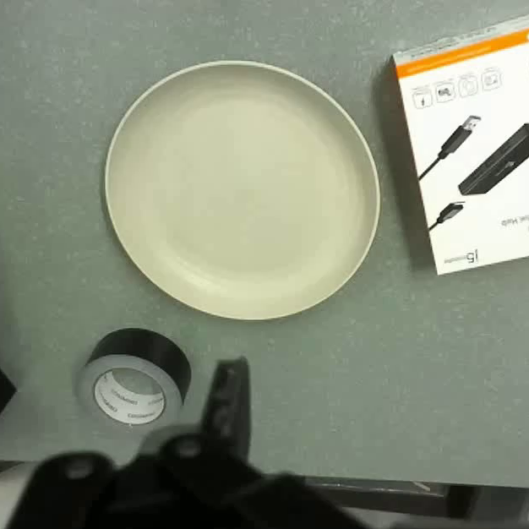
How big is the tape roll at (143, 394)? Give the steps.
True span ≈ 10.7 cm
Edge pixels: (92, 355), (182, 400)
Span in the image = √((182 - 92)² + (400 - 355)²) = 101 px
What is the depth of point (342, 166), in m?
0.565
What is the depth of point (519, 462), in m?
0.753
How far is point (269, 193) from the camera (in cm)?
58.7
